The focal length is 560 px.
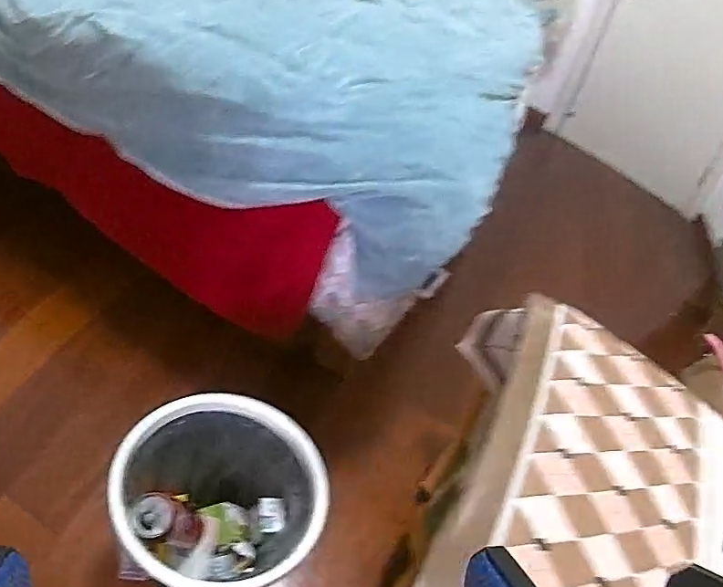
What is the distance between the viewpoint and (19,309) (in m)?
0.983

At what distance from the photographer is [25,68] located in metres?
0.858

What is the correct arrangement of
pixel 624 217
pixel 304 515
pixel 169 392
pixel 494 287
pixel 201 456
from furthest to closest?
pixel 624 217, pixel 494 287, pixel 169 392, pixel 201 456, pixel 304 515

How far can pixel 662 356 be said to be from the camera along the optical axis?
62.73 inches

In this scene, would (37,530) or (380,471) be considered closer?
(37,530)

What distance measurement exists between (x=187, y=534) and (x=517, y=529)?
0.388 meters

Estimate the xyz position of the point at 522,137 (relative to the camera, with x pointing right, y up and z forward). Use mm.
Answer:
(765, 735, 2478)

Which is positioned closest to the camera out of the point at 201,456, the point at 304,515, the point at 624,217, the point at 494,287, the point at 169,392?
the point at 304,515

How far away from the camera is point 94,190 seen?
0.982 meters

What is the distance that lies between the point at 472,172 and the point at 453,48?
54.6 cm

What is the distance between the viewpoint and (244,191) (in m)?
0.782

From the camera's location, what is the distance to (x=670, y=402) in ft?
2.269

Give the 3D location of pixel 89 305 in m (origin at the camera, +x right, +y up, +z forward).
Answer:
(-0.548, -0.012, 1.047)

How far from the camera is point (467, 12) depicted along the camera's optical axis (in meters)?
1.515

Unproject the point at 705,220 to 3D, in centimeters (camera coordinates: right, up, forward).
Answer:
(181.1, 45.2, 252.5)

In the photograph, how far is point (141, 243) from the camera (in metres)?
1.009

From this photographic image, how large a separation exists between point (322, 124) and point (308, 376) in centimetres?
53.2

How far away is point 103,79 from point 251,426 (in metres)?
0.611

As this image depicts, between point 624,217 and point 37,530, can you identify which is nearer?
point 37,530

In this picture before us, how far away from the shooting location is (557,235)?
6.133ft

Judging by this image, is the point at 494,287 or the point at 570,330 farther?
the point at 494,287

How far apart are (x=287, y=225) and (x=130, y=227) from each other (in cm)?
34.7

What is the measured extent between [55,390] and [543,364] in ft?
2.641
